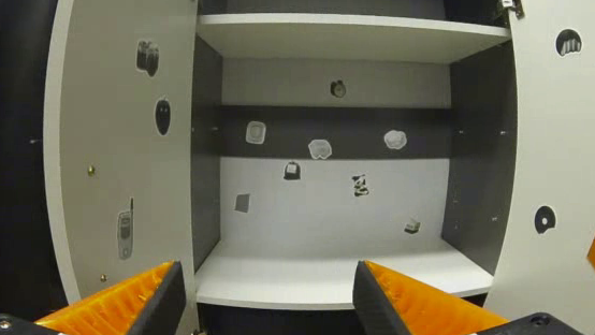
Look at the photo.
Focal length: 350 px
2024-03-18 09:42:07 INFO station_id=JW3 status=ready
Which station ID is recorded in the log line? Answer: JW3
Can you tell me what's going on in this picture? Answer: A gripper with orange fingers faces an open white and dark cabinet with small sticker-like pictures on its back and doors.
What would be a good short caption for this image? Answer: Gripper facing an open cabinet with stickers
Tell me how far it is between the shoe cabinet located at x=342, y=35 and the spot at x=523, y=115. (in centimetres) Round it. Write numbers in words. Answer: thirty centimetres
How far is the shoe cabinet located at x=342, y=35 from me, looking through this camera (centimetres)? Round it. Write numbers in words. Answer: forty-nine centimetres
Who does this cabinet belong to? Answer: The photo can't tell me that.
